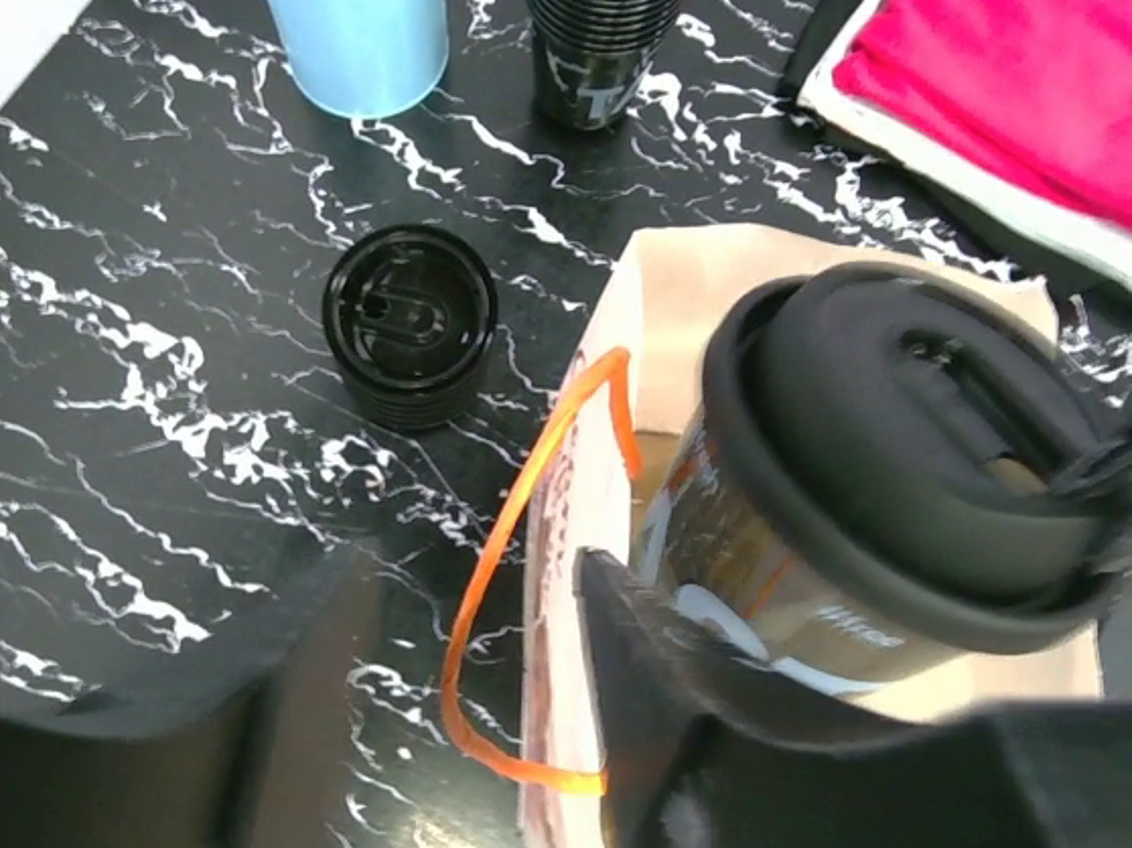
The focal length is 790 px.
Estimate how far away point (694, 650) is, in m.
0.094
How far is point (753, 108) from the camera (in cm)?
51.4
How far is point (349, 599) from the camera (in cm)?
12.7
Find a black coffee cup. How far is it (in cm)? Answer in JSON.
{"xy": [873, 512], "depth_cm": 13.2}
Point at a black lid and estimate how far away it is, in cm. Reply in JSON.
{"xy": [408, 309], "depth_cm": 41.6}
